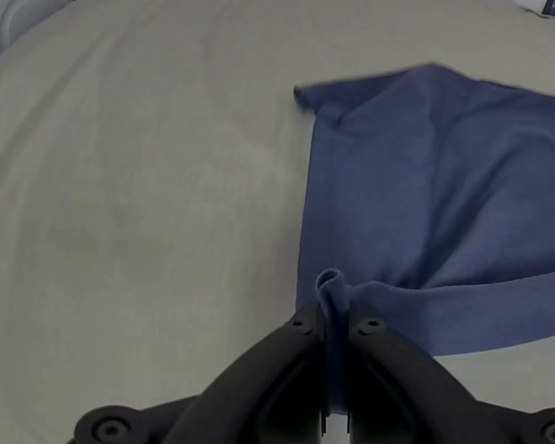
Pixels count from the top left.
Seen from the camera, which is farther off, pixel 183,340 or pixel 208,46?
A) pixel 208,46
B) pixel 183,340
Answer: A)
Find the distance between pixel 441,46 and the camera.
A) 224 millimeters
B) 419 millimeters
Answer: B)
At what distance from the camera does pixel 457,205 appear?
A) 235 millimeters
B) 477 millimeters
Answer: A)
Depth estimate for pixel 207,149, please.
A) 95 millimeters
B) 309 millimeters
C) 172 millimeters
D) 557 millimeters
Answer: B)
How far into the scene is pixel 64,126, counting from the camera?
A) 520 millimeters
B) 345 millimeters
Answer: B)
